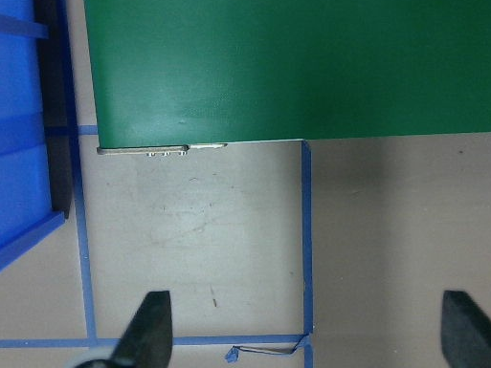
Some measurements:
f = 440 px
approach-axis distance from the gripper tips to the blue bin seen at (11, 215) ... 22.5 cm
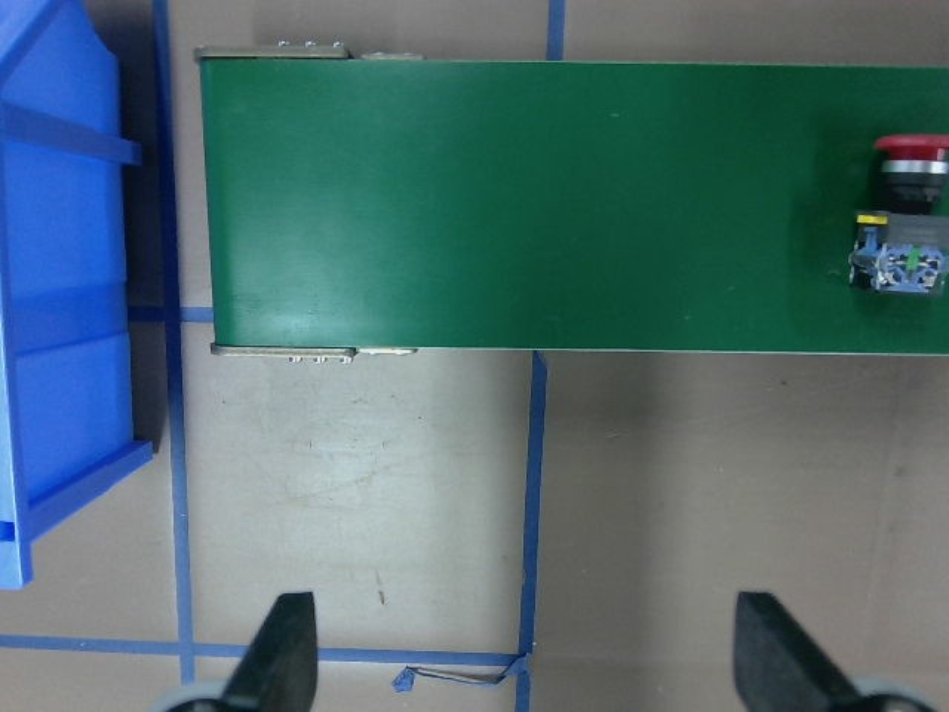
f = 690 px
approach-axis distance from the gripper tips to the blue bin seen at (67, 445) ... 21.7 cm
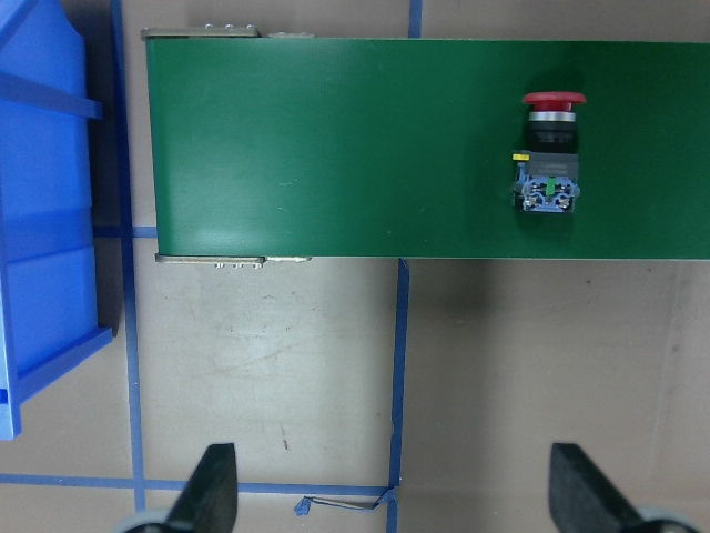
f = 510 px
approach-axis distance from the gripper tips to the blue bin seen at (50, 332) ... 21.7 cm
